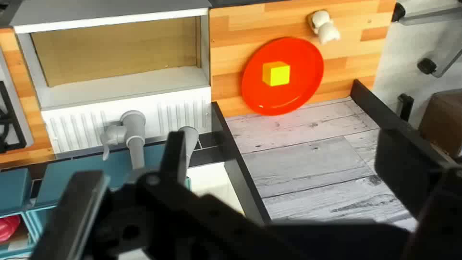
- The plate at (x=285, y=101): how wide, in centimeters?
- 19.4 cm
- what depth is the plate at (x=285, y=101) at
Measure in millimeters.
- 800 mm
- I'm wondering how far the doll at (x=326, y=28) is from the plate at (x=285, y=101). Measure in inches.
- 7.2 in
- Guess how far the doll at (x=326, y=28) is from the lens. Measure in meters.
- 0.716 m
